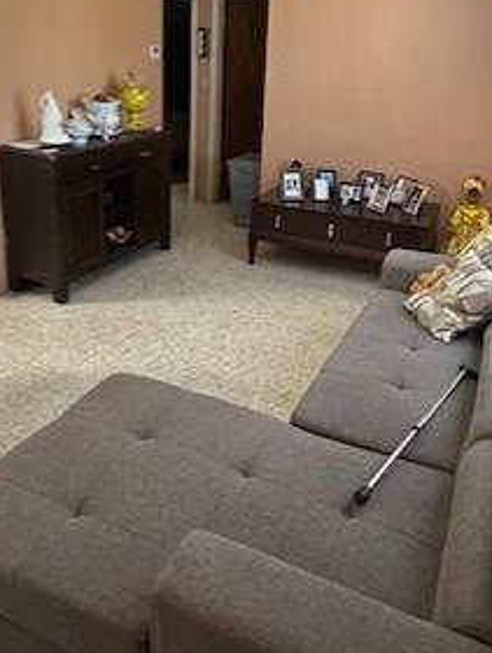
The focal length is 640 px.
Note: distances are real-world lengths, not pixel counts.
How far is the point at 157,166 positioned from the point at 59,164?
0.99 meters

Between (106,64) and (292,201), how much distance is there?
1598 millimetres

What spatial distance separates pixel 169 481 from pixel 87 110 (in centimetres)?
300

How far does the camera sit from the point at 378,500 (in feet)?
5.64

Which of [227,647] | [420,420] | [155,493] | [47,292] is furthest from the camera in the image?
[47,292]

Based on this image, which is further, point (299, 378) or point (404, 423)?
point (299, 378)

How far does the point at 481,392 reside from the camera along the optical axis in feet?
6.63

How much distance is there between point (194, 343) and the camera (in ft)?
11.0

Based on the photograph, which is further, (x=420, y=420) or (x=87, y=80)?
(x=87, y=80)

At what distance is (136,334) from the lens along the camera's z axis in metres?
3.43

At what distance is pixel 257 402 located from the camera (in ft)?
9.38

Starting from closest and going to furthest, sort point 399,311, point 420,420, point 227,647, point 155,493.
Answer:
point 227,647
point 155,493
point 420,420
point 399,311

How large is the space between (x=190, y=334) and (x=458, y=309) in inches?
56.9

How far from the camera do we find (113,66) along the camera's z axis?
167 inches

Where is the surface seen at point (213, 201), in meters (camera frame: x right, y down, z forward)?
(-0.31, -1.21, 5.86)

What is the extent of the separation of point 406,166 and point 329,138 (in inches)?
22.8

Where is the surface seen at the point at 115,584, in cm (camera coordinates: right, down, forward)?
(-27, 52, 142)

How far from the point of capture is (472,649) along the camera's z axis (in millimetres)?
1164

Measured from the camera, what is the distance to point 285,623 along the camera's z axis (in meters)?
1.18

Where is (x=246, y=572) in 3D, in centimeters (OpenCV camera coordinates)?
(0, 44, 127)

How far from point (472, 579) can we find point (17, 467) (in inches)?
43.7

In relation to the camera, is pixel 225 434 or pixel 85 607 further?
pixel 225 434

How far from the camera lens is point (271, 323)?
362 centimetres
